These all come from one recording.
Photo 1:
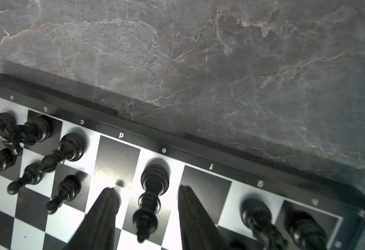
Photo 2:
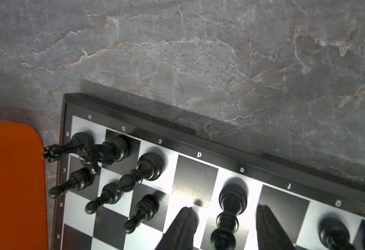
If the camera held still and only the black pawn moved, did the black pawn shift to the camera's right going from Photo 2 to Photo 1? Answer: No.
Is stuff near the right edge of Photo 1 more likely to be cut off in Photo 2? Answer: Yes.
